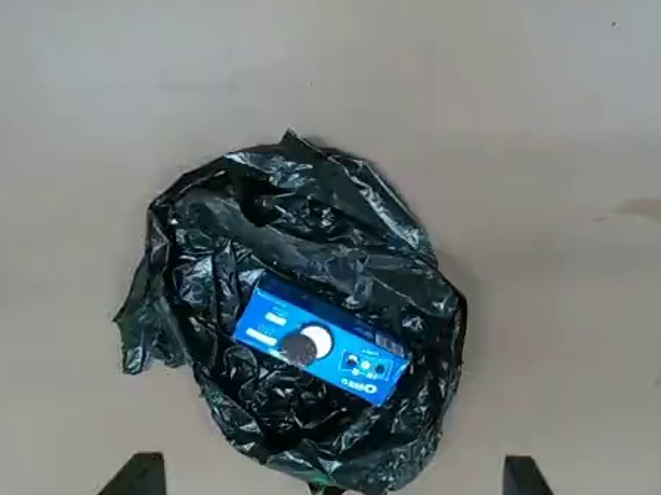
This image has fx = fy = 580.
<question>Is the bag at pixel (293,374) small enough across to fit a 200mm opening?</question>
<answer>No</answer>
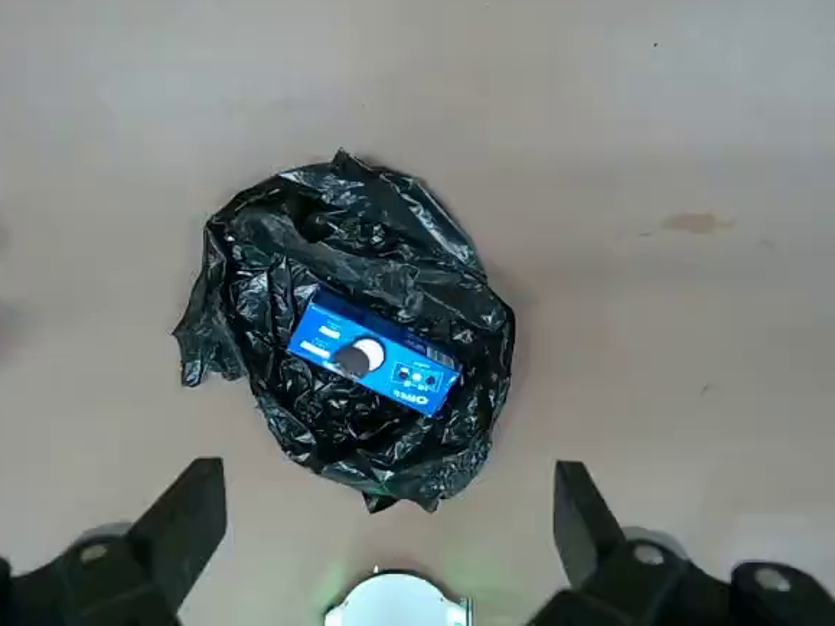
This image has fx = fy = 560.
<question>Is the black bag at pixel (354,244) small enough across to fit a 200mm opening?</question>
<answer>No</answer>
